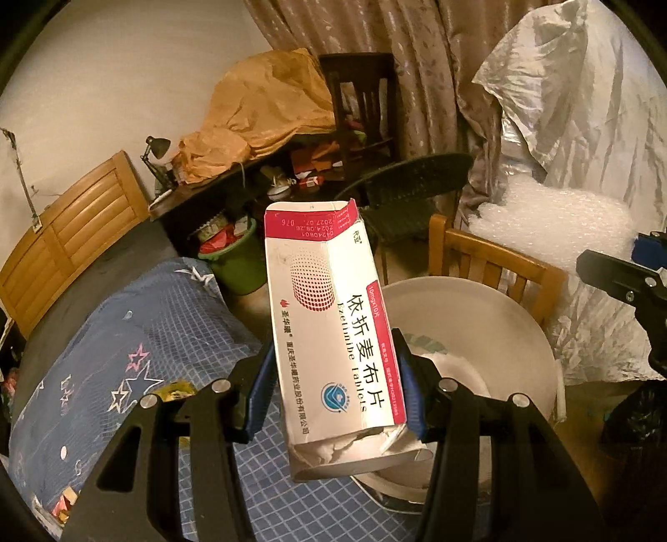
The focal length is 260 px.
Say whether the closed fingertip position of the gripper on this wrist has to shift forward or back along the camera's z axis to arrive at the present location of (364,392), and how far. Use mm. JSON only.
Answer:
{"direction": "back", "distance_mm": 39}

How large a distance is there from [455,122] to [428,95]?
0.155 meters

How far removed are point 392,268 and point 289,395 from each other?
45.11 inches

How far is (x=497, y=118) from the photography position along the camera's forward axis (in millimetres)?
639

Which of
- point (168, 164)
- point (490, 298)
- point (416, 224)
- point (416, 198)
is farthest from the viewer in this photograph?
point (168, 164)

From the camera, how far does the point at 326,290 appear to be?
0.115 meters

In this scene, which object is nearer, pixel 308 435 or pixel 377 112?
pixel 308 435

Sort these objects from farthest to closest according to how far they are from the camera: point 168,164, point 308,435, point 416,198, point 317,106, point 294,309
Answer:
point 168,164, point 317,106, point 416,198, point 294,309, point 308,435

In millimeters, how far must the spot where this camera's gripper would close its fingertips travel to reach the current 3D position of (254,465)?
180

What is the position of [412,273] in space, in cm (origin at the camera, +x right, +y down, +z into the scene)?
(35.0, -1.1, 113.8)

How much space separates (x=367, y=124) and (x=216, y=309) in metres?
0.949

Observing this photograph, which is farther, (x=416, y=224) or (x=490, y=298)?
(x=416, y=224)

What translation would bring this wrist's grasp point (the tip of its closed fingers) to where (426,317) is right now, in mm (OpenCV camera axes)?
(126, 22, 210)

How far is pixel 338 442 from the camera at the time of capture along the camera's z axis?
0.081 metres

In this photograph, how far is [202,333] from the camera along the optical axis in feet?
1.244

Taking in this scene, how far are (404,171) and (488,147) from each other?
0.461m

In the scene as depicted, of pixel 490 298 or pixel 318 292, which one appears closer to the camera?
pixel 318 292

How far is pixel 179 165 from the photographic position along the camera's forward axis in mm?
1235

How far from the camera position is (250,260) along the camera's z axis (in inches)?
46.78

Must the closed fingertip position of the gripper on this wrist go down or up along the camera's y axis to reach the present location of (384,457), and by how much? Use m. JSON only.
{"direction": "down", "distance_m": 0.033}

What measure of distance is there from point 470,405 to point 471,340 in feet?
1.015

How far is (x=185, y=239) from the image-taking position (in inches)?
42.12

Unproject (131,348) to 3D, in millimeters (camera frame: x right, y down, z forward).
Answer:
(-411, 146, 377)

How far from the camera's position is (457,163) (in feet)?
2.018

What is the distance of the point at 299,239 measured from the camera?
127 mm

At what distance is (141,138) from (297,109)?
1098mm

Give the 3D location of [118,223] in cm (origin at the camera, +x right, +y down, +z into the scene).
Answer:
(-138.8, -33.7, 116.9)
